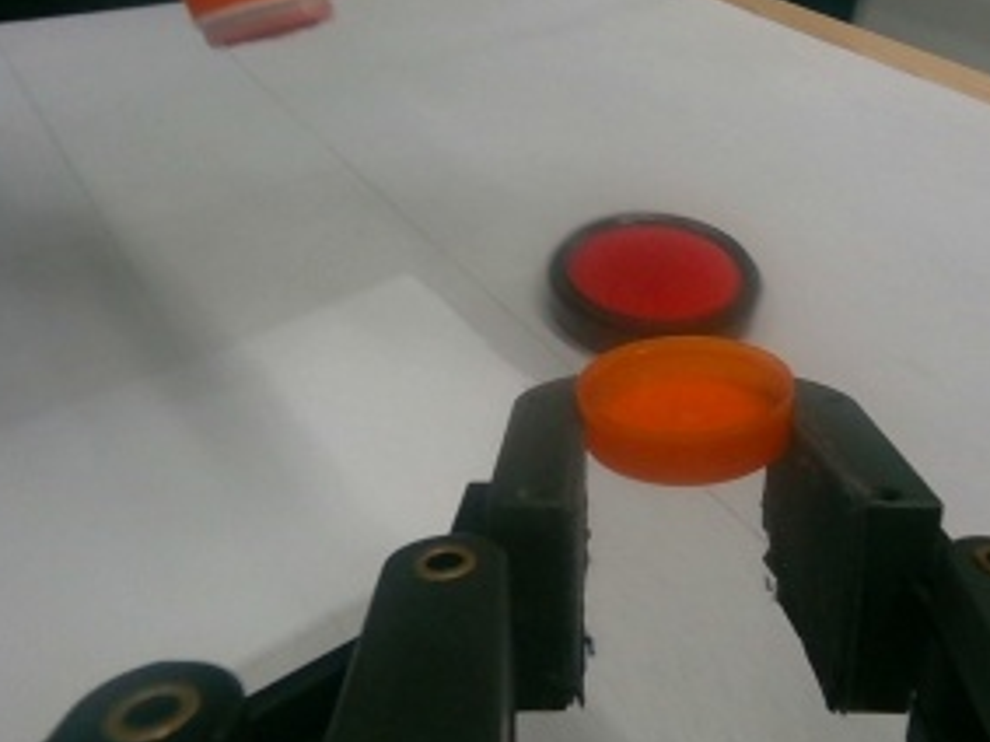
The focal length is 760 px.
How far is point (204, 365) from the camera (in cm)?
22.2
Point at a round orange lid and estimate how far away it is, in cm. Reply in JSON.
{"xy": [680, 397], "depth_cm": 10.6}
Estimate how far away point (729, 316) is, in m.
0.23
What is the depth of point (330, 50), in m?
0.40
